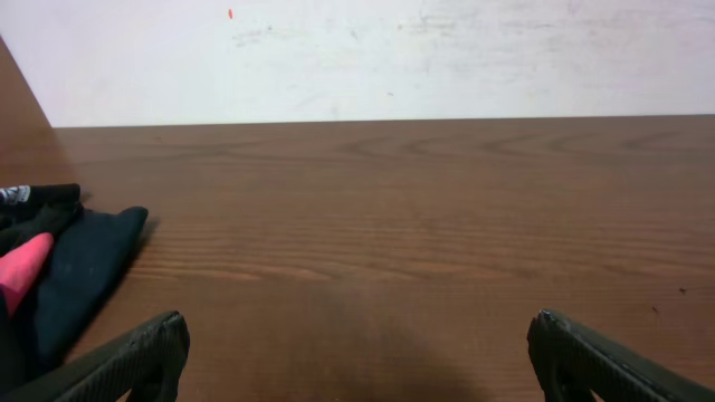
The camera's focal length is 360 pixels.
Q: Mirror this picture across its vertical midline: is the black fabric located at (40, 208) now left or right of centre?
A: right
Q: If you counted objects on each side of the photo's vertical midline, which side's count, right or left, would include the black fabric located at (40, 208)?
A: left
